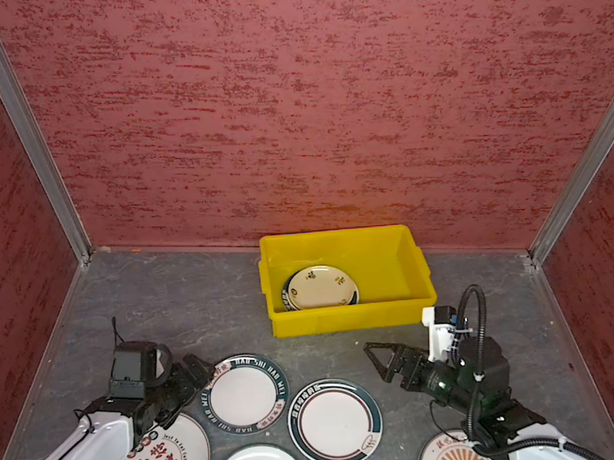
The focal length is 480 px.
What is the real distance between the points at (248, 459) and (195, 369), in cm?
20.2
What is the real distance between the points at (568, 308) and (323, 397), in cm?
67.5
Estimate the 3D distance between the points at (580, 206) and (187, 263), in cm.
96.7
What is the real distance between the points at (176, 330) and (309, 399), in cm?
34.6
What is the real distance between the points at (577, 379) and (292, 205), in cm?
76.0
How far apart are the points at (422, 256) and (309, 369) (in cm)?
37.7
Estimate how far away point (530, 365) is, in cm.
103.0
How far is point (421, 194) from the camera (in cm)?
114.8
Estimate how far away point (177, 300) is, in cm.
115.3
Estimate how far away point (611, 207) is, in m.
1.019
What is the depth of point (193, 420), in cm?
91.8
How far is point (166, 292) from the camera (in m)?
1.162
